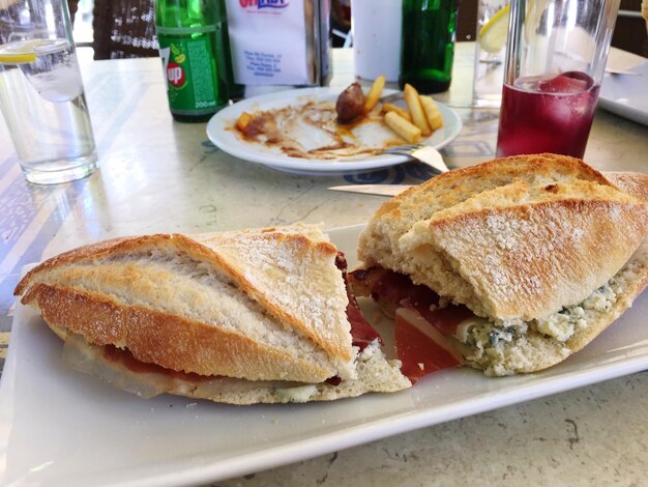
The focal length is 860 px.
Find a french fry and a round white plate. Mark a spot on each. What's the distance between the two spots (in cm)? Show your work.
French fry: at (416, 110), depth ~ 61.5 cm
Round white plate: at (300, 164), depth ~ 53.9 cm
Difference in the image plane ~ 9.3 cm
Depth difference = 61.5 - 53.9 = 7.6 cm
Total distance = sqrt(difference in the image plane**2 + depth difference**2) = sqrt(9.3**2 + 7.6**2) = 12.0 cm
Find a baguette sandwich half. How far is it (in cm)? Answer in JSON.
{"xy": [213, 315], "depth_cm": 36.1}
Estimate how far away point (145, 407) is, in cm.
35.9
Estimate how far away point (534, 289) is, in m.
0.37
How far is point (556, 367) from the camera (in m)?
0.37
